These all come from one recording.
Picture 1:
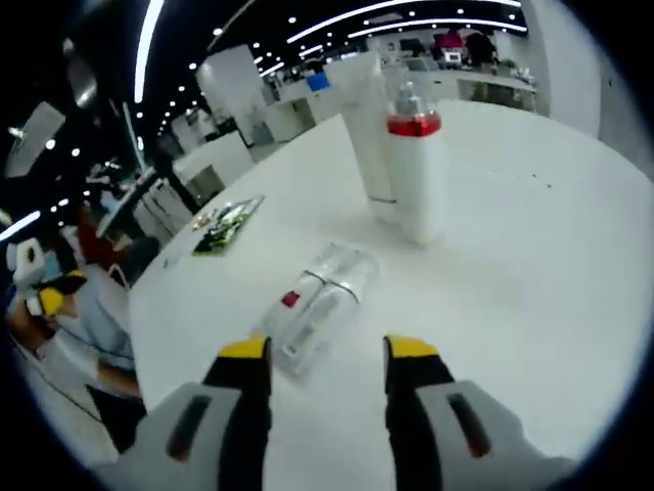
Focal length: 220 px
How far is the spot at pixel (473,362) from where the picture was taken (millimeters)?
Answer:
114 mm
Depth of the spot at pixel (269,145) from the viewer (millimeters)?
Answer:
3570 mm
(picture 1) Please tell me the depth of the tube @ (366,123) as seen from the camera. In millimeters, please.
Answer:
166 mm
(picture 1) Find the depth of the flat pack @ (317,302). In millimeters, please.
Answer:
168 mm
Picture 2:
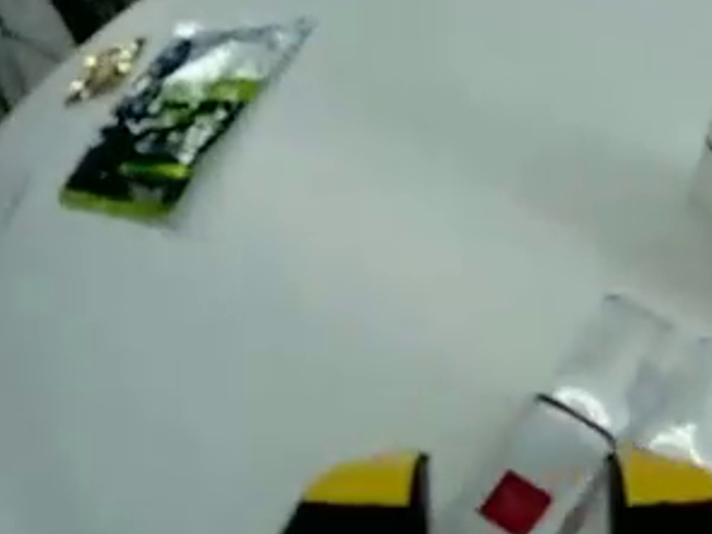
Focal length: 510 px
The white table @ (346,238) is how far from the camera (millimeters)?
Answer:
204 mm
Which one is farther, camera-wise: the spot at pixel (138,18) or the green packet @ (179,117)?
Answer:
The spot at pixel (138,18)
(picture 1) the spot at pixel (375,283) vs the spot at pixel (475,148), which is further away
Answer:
The spot at pixel (475,148)
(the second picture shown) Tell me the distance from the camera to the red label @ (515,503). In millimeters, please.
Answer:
116 mm
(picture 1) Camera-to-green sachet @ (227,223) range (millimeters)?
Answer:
379 mm
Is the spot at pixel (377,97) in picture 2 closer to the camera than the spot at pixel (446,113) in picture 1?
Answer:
Yes
